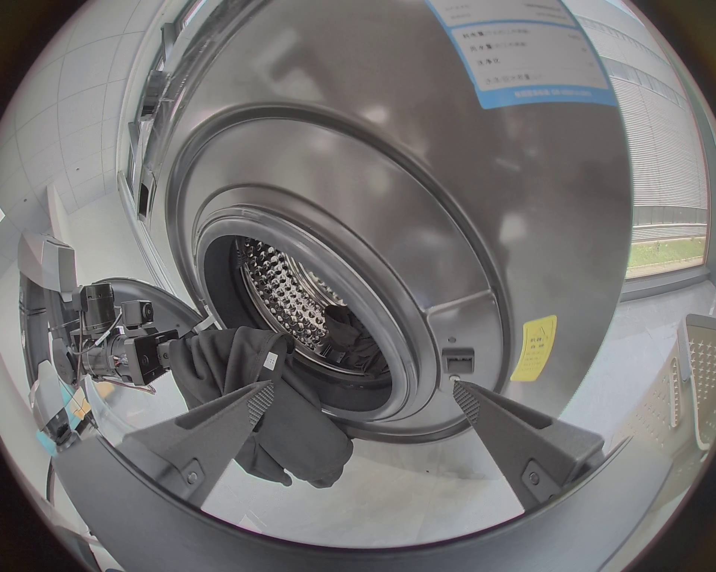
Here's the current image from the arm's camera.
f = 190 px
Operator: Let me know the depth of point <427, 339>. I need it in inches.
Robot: 4.8
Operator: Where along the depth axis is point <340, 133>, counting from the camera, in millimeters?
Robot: 73
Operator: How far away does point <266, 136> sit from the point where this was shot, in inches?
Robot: 3.4
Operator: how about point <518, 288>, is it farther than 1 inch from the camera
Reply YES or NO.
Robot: YES
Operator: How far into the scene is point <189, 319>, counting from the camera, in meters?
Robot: 0.267
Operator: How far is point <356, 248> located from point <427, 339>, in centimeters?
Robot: 7.5
